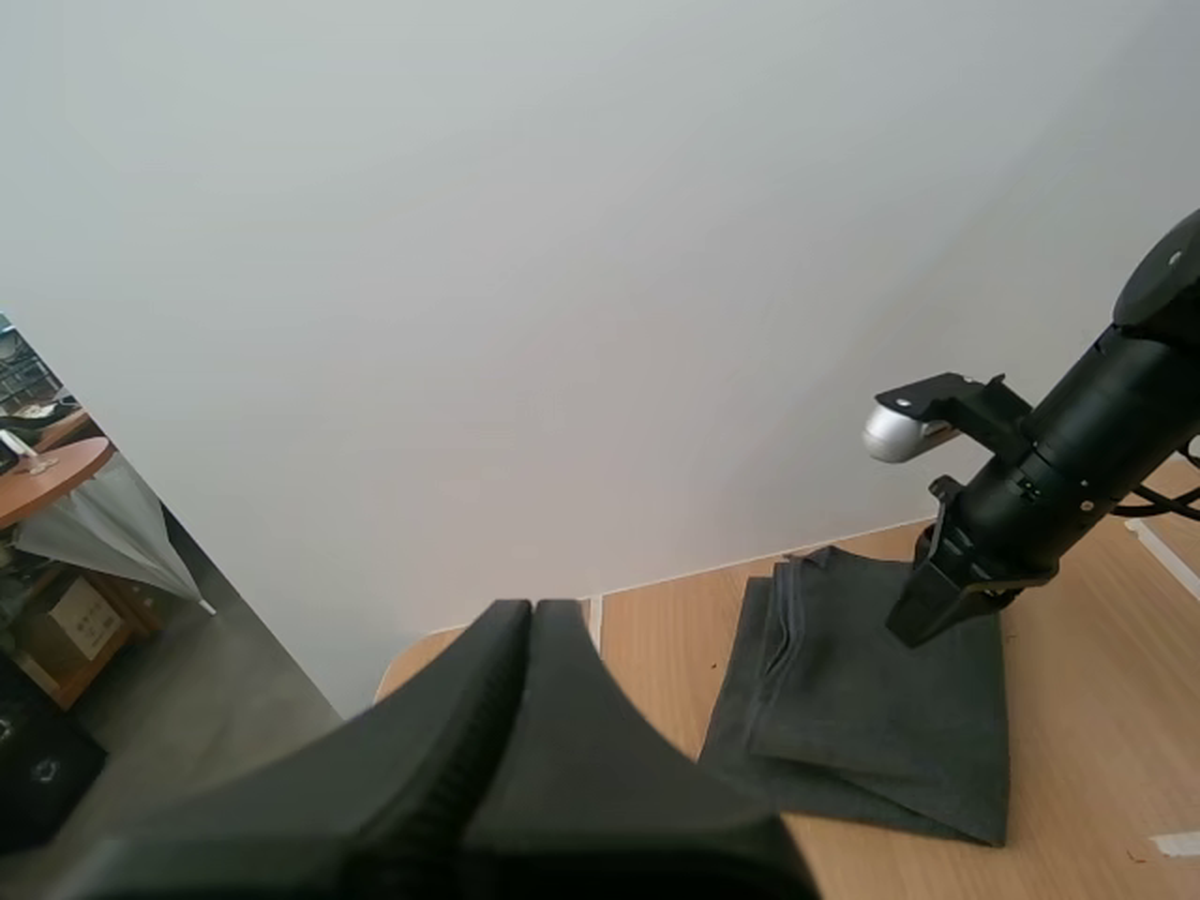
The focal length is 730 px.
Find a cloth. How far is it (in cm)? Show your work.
Position in the image: (844, 722)
Edge pixels: (729, 665), (1005, 713)
Apparent size = √((1005 - 729)² + (713 - 665)²) = 280 px
Physical size ≈ 19.1 cm
Distance from the camera = focal length × physical size / apparent size = 730 × 19.1 / 280 = 49.8 cm
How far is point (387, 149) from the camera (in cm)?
48.6
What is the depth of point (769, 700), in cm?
52.7
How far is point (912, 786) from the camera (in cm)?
43.6
